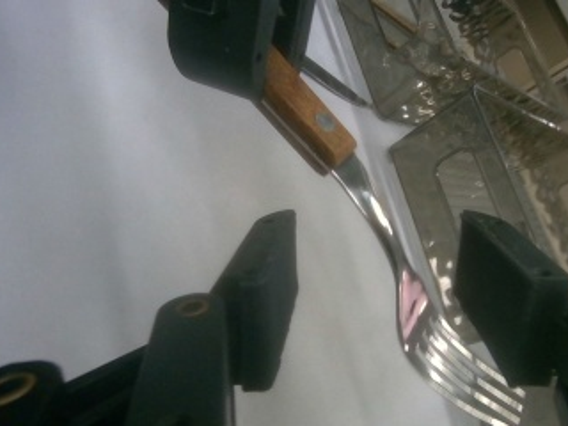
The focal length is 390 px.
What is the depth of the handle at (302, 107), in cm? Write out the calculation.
Physical size ≈ 1.2 cm
Edge pixels: (284, 123), (317, 96)
Size in pixels = √((317 − 284)² + (123 − 96)²) = 43 px
Distance from the camera = focal length × physical size / size in pixels = 390 × 1.2 / 43 = 10.9 cm
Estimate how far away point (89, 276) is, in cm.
13.2
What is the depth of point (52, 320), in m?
0.120
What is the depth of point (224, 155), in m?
0.191
